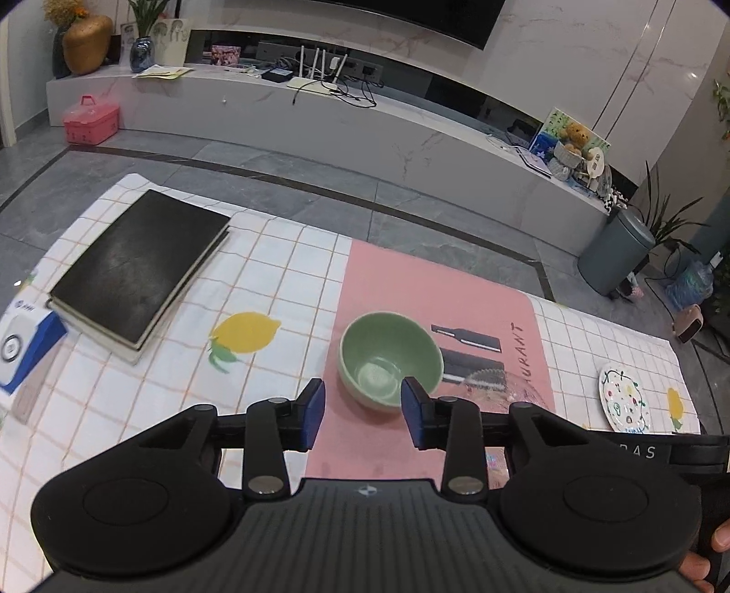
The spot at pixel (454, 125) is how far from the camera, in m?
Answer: 1.30
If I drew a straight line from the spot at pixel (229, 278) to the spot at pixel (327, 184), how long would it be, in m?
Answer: 0.99
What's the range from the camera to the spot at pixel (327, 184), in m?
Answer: 1.26
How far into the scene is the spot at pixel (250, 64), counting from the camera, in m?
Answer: 1.20
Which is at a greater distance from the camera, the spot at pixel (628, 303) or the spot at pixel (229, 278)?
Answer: spot at pixel (628, 303)
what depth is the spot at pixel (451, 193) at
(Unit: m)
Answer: 1.39
